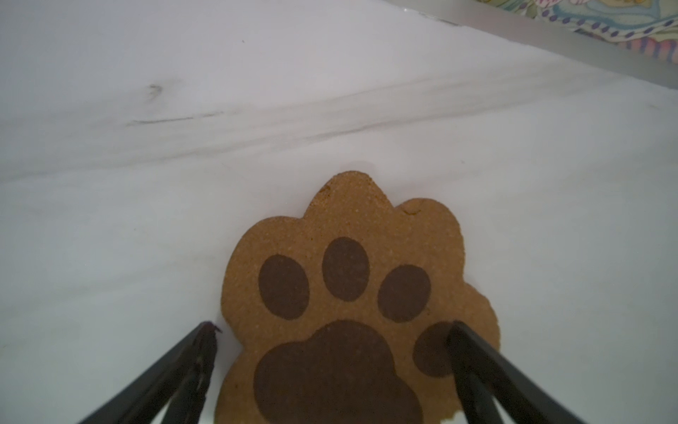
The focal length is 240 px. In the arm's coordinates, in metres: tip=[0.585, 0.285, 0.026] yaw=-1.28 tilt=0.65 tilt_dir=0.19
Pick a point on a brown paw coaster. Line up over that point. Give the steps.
Brown paw coaster: at (347, 292)
Where the gripper would land: (327, 332)
Offset right in the picture ≈ 0.009 m
Offset up in the picture ≈ 0.015 m
Picture right, in the arm's axes = (cos(yaw), sin(yaw)) = (cos(-1.28), sin(-1.28)) = (0.287, -0.958)
Picture up, in the arm's axes = (-sin(yaw), cos(yaw)) = (0.958, 0.287)
Move = offset right · picture right + offset up · picture up = 0.009 · (0.287, -0.958) + 0.015 · (0.958, 0.287) = (0.017, -0.004) m
New position = tip + move = (0.585, 0.285) + (0.017, -0.004) = (0.602, 0.281) m
Distance to move = √(0.017² + (-0.004)²) = 0.017 m
Lined up already (within 0.02 m)? 0.017 < 0.02, so yes
